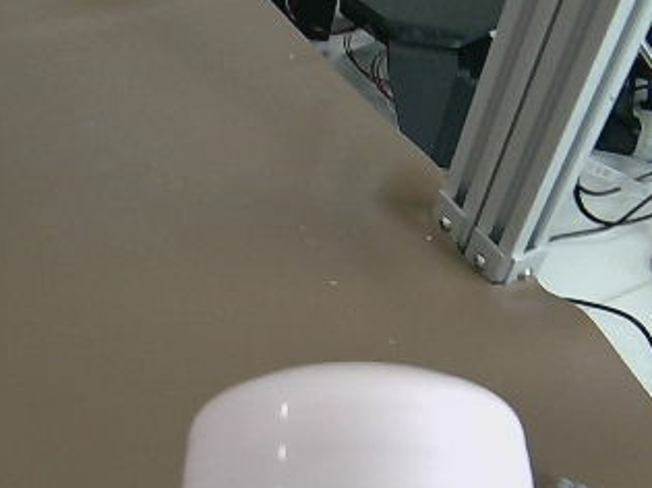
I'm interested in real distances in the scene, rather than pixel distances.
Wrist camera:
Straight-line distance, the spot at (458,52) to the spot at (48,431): 16.3 inches.
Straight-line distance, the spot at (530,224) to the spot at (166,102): 10.0 inches.
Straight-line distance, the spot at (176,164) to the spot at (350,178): 4.3 inches.
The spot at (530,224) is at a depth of 20.5 inches.
